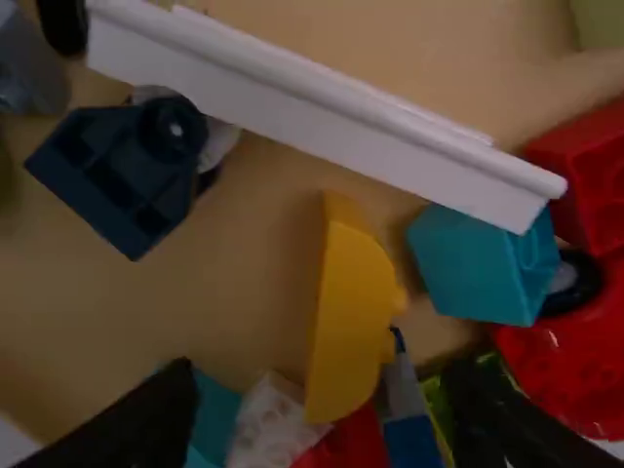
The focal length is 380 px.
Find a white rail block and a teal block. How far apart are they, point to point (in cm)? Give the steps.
White rail block: pixel (312, 109), depth ≈ 7.5 cm
Teal block: pixel (473, 261), depth ≈ 10.5 cm
Difference across the image ≈ 5.4 cm
Depth difference = 10.5 - 7.5 = 3.0 cm
Straight-line distance = sqrt(difference across the image^2 + depth difference^2) = sqrt(5.4^2 + 3.0^2) = 6.2 cm
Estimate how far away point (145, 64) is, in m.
0.073
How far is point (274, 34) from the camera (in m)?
0.105
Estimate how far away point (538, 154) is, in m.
0.108
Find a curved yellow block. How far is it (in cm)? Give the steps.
Pixel: (350, 316)
Edge pixels: (317, 308), (397, 315)
Apparent size = sqrt((397 - 317)^2 + (315 - 308)^2) = 80 px
True size ≈ 2.2 cm
Depth = focal length * true size / apparent size = 380 * 2.2 / 80 = 10.5 cm
